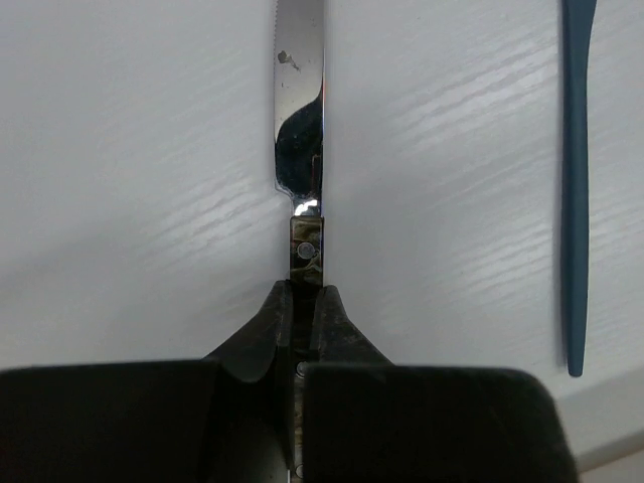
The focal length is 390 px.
Query: So how far away from us is the blue knife at (574, 201) in this picture?
Result: 5.7 inches.
Query: Need depth of the spot at pixel (166, 299) from the camera.
Result: 6.1 inches.
Query: 7 inches — is the silver-bladed knife at (300, 131) closer than that to the camera? Yes or no?
Result: Yes.
Query: how far between the silver-bladed knife at (300, 131) and the blue knife at (574, 201)
Result: 4.1 inches.
Query: If I'm looking through this camera, how far away is the spot at pixel (62, 61)?
Result: 5.5 inches.
Query: how far between the spot at pixel (166, 299) and the spot at pixel (412, 32)
Result: 5.3 inches.
